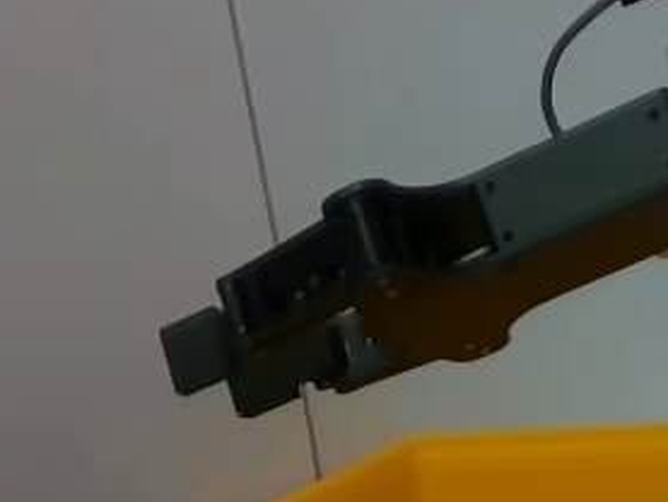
Identify whichever of the spot at (343, 211) and the spot at (150, 211) lies farther from the camera. Answer: Farther: the spot at (150, 211)
Range to the spot at (432, 399)? Answer: It's 63.2 centimetres away.
What's the distance to the spot at (466, 319) from the camera position? Answer: The depth is 35.1 centimetres.
